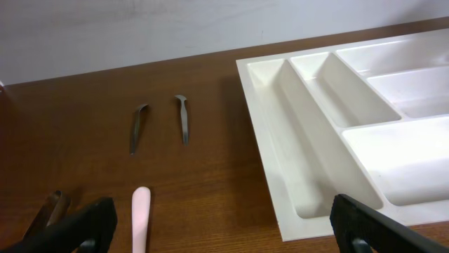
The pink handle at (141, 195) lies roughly 0.210 m from the fingertips.
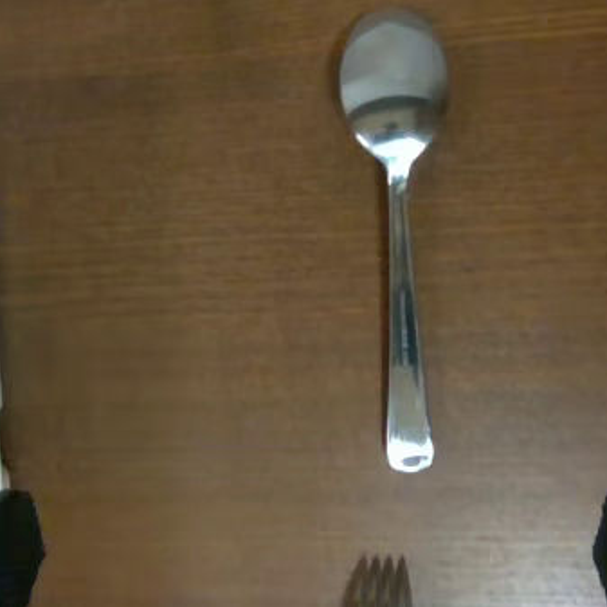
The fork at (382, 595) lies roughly 0.185 m from the fingertips.
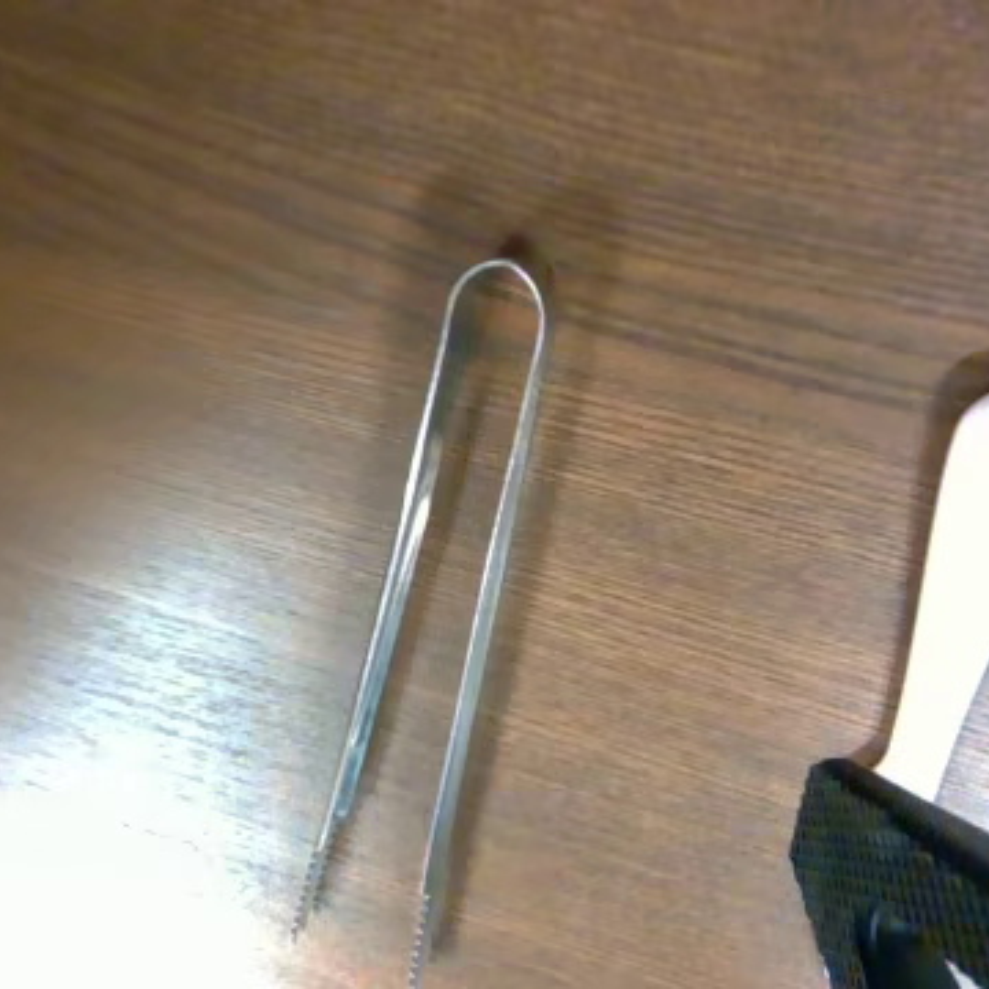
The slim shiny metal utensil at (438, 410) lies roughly 0.135 m from the fingertips.
